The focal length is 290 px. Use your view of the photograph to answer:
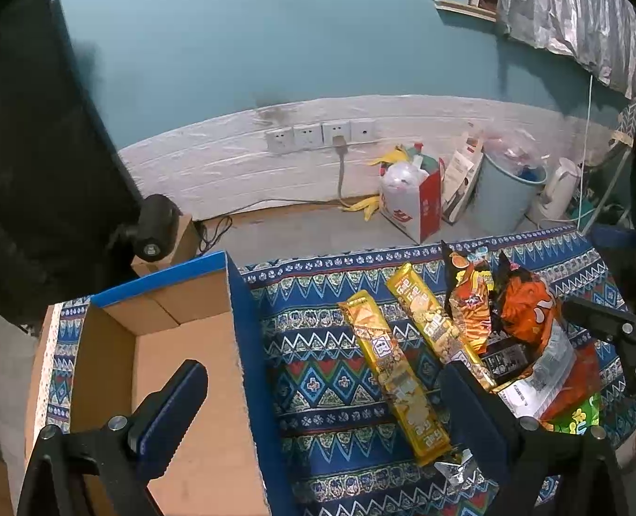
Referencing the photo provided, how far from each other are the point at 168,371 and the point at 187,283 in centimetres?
13.6

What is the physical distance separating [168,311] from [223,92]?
638mm

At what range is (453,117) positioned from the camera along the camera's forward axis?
0.776 meters

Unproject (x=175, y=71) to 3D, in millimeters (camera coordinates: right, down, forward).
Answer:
(-393, -528, 602)

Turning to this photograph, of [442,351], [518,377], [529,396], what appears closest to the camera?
[529,396]

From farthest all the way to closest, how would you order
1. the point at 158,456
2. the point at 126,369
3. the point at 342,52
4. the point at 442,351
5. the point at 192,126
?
1. the point at 192,126
2. the point at 342,52
3. the point at 126,369
4. the point at 442,351
5. the point at 158,456

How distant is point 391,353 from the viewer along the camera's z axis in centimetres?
30.4

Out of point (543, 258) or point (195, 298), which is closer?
point (195, 298)

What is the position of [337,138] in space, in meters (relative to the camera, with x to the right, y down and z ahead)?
(0.060, -0.374, 0.838)

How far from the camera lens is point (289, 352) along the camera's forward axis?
326 millimetres

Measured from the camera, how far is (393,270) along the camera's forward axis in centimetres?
39.5

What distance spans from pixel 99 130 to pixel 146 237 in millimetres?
397

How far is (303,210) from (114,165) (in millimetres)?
696

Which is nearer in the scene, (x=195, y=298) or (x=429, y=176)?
(x=195, y=298)

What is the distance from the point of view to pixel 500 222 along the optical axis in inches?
33.65

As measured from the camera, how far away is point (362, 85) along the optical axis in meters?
0.709

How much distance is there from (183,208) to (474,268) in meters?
0.963

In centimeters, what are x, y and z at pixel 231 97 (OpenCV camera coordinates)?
(-24.3, -46.0, 70.2)

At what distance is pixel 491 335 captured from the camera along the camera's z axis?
1.030 ft

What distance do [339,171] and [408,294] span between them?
0.681 metres

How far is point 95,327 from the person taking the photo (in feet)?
0.962

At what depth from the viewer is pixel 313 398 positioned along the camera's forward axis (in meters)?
0.287

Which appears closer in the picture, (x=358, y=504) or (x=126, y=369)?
(x=358, y=504)
